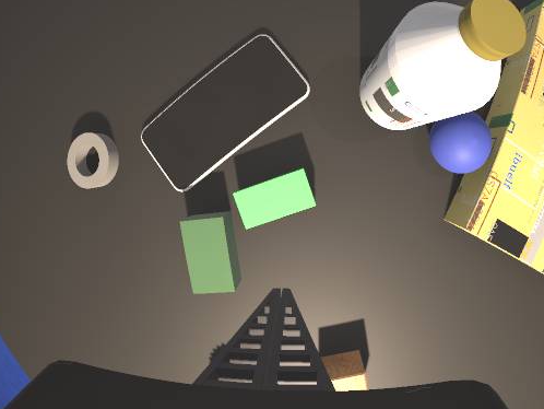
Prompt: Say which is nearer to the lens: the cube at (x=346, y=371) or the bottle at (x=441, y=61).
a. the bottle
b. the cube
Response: a. the bottle

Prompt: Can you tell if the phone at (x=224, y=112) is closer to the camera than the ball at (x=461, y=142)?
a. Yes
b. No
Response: b. No

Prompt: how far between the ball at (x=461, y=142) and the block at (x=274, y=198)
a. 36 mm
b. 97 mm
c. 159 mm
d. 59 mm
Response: c. 159 mm

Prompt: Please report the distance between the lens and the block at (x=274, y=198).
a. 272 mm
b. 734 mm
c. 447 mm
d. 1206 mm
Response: a. 272 mm

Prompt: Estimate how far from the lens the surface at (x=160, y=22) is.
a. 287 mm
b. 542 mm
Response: a. 287 mm

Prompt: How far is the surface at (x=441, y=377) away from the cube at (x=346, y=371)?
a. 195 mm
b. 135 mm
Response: b. 135 mm

